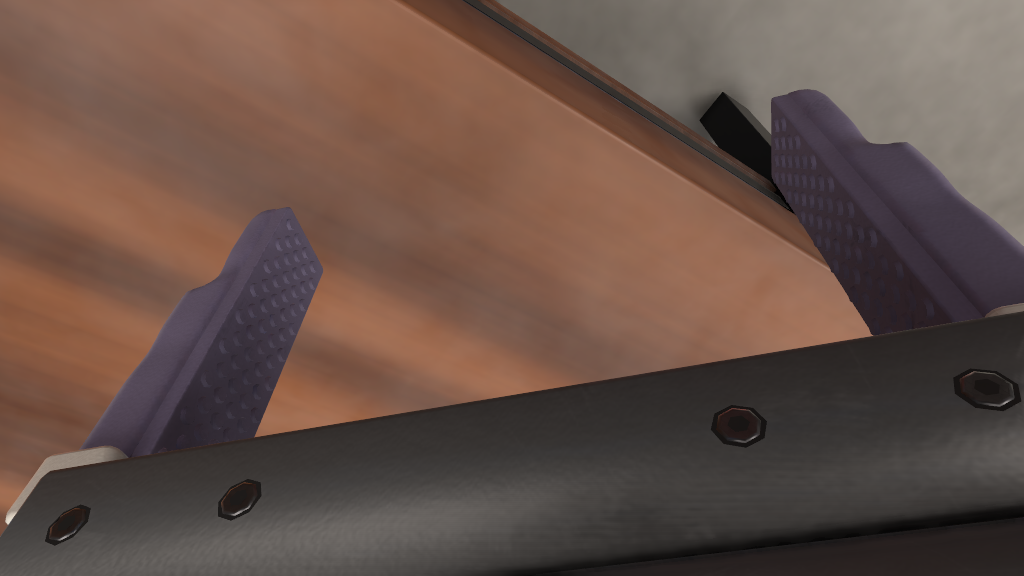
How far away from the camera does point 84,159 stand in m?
0.219

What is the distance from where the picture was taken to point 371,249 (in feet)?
0.803

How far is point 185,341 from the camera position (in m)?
0.117

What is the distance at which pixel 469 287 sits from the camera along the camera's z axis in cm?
25.7

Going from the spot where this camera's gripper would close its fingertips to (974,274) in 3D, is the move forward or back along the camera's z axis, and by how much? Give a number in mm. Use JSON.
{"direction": "back", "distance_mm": 69}

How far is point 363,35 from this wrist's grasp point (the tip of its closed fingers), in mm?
88

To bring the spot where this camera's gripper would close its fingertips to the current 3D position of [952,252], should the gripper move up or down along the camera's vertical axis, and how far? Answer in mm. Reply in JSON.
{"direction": "down", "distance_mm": 18}

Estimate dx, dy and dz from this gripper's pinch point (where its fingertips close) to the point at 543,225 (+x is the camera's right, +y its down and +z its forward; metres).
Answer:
(0.009, -0.001, 0.090)

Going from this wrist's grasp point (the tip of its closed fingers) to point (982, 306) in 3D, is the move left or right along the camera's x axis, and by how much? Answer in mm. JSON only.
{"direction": "right", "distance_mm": 54}

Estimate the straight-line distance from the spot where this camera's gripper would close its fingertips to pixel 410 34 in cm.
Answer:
8.1

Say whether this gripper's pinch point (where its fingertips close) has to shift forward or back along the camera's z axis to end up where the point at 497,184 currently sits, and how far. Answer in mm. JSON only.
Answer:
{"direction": "forward", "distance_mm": 79}

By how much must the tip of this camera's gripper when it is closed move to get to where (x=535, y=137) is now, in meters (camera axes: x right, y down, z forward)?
(0.005, -0.029, 0.069)

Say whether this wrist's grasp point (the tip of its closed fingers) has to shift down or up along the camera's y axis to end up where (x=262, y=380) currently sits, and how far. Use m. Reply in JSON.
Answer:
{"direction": "down", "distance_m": 0.041}

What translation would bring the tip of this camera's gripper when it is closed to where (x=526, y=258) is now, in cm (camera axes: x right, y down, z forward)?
(0.2, 1.1, 9.9)

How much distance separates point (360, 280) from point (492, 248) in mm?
54

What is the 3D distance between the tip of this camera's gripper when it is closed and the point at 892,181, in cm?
7.6

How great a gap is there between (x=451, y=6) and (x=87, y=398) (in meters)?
0.231

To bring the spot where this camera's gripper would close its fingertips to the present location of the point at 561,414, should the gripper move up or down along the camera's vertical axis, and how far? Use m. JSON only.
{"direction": "down", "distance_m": 0.035}

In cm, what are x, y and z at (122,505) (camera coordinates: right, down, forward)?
(-4.3, 2.4, 7.0)

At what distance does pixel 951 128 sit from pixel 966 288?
51.82 inches
